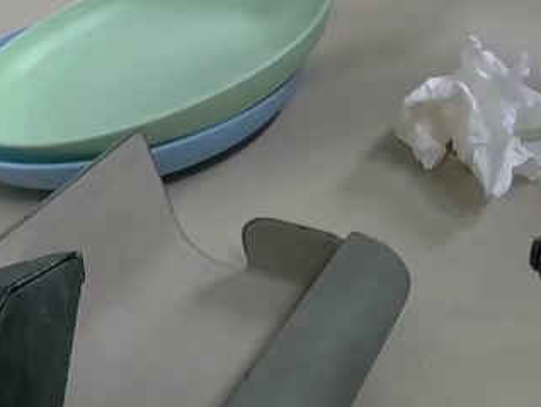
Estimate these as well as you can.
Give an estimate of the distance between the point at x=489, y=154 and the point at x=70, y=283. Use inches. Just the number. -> 7.2
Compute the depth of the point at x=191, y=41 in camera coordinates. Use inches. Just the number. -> 15.1
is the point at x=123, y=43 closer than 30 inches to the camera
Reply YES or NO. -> YES
